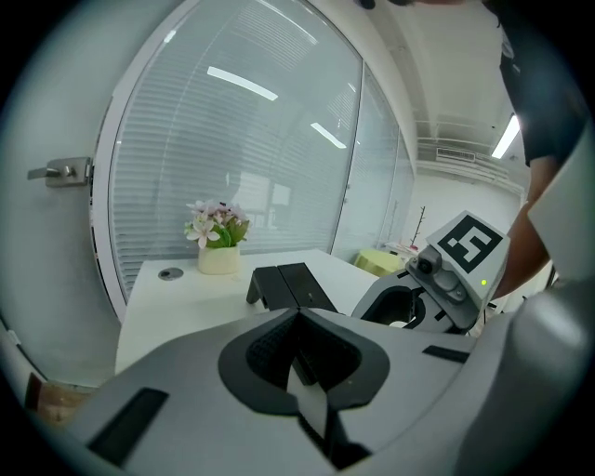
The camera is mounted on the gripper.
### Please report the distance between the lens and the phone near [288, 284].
24 cm

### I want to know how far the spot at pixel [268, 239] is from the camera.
60 cm

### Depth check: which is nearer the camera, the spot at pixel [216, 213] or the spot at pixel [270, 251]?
the spot at pixel [216, 213]

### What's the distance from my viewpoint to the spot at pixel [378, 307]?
14 cm

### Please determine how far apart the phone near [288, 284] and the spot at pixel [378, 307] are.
14 cm

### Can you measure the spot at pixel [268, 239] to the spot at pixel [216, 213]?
28 cm

